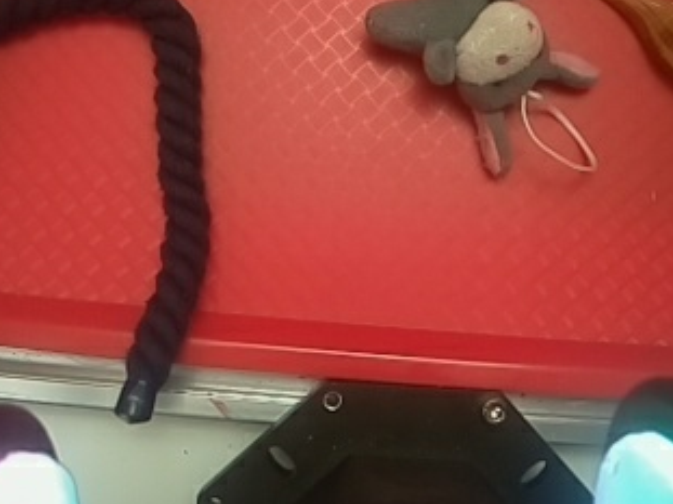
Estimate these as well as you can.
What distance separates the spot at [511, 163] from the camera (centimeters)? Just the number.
27.2
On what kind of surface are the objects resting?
A red, textured surface.
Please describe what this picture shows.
The picture shows a thick, dark twisted rope and a small grey plush toy with a light face and a white loop on a red textured surface, with a brown object at the upper right corner and black gripper hardware along the bottom edge.
